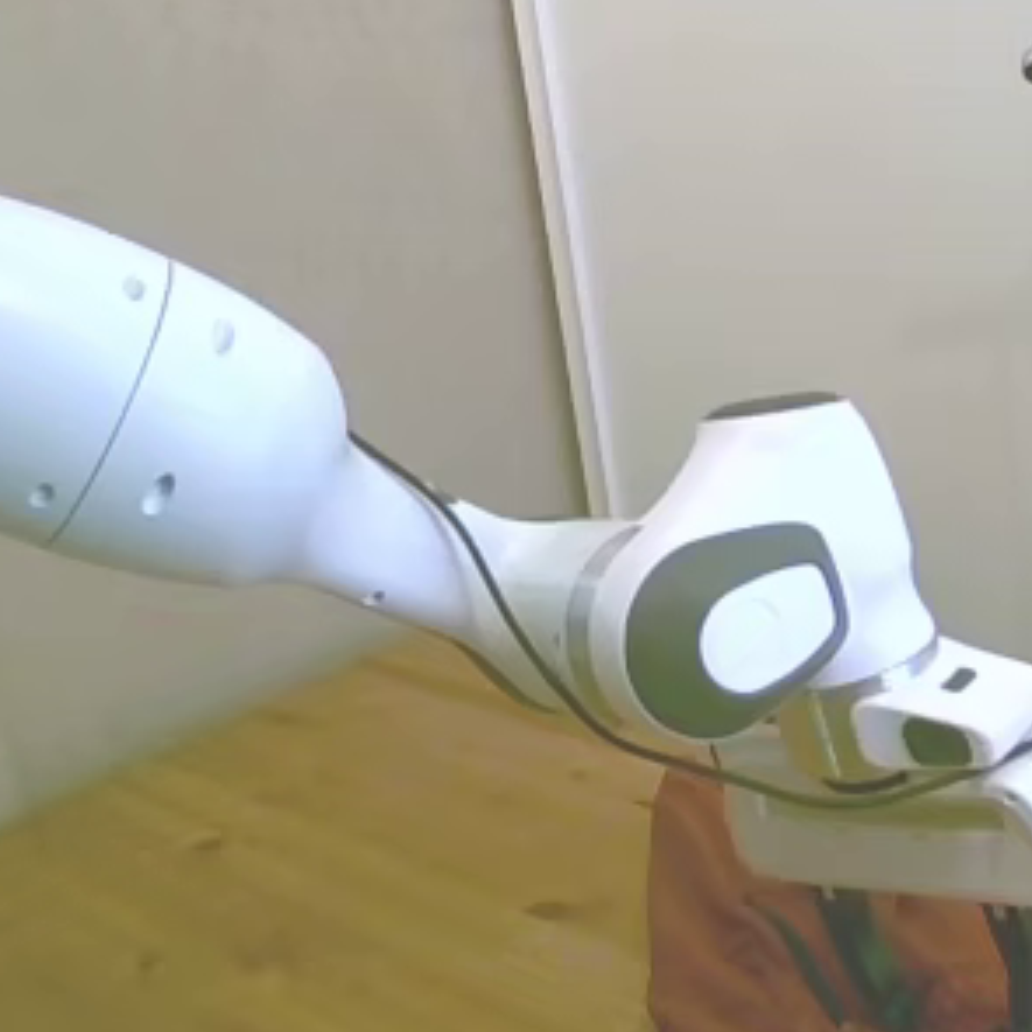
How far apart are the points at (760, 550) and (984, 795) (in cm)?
16.3
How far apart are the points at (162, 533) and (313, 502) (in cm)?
5.4
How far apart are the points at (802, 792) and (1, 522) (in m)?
0.407
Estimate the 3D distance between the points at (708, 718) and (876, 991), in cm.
24.6
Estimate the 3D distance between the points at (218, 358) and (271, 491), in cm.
4.8
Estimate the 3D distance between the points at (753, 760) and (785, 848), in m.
0.050
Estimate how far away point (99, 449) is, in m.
0.441
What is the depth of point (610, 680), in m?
0.586
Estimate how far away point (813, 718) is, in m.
0.646
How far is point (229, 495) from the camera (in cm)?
46.3
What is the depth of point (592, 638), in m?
0.590
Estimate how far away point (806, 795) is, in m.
0.706
